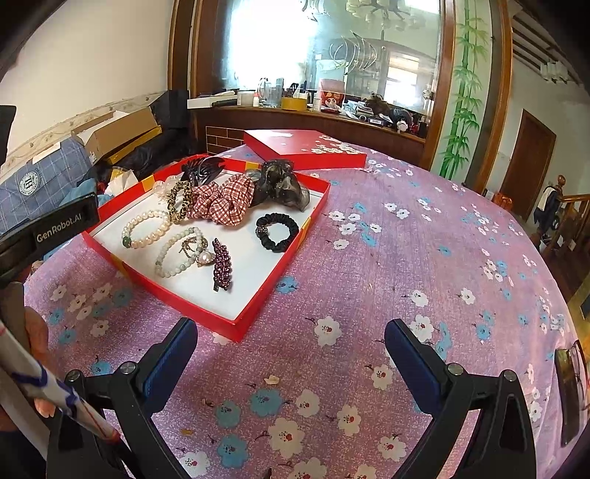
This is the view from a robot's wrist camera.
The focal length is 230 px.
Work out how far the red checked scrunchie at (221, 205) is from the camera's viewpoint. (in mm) About 232 mm.
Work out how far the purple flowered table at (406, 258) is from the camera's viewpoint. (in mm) About 252 mm.
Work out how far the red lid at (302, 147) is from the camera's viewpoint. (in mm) About 449 mm.
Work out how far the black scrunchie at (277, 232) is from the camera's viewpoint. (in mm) About 258 mm.
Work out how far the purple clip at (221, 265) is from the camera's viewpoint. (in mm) About 201 mm.
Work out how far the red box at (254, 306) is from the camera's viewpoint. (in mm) About 166 mm.
